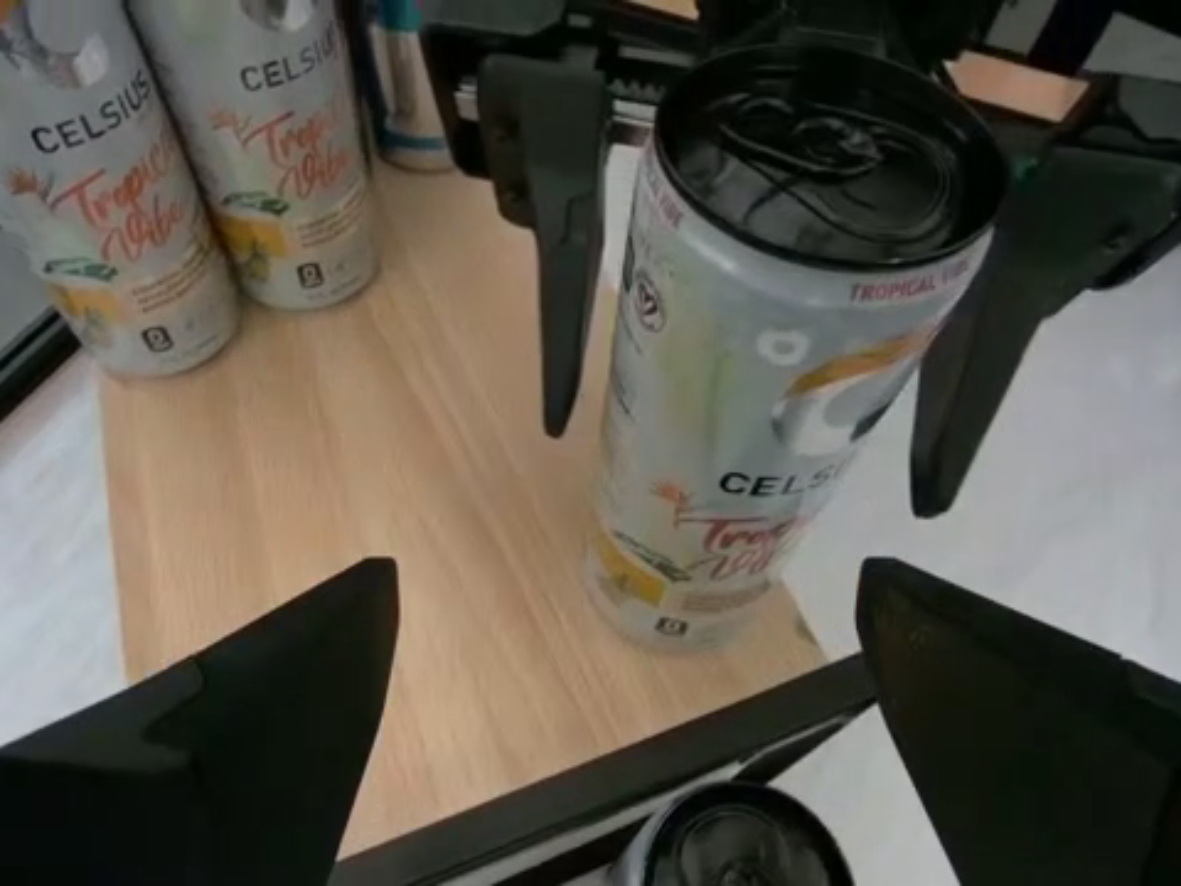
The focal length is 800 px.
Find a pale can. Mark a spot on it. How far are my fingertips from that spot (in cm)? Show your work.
Where the fingertips would meet: at (622, 590), depth ≈ 11.0 cm
Pale can: at (813, 220), depth ≈ 11.5 cm
Forward = object depth - fingertip depth = 11.5 - 11.0 = 0.5 cm
Right of the fingertips ≈ 2.8 cm
Down from the fingertips ≈ -5.2 cm
Straight-line distance = √(forward² + right² + down²) = √(0.5² + 2.8² + (-5.2)²) = 5.9 cm
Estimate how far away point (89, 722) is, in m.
0.062
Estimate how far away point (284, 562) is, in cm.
25.1
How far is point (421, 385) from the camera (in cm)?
29.0
